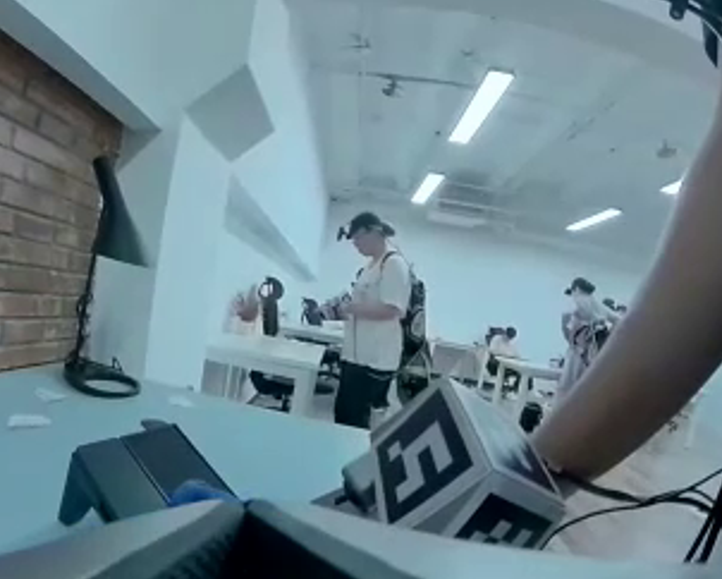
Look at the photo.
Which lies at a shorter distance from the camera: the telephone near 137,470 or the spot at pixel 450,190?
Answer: The telephone near 137,470 sits closer.
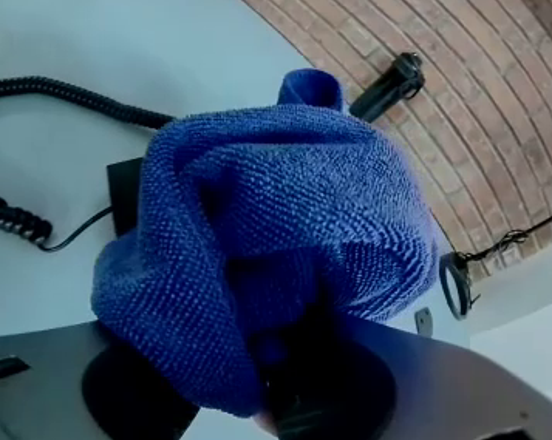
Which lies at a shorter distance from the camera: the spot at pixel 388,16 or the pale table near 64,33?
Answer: The pale table near 64,33 sits closer.
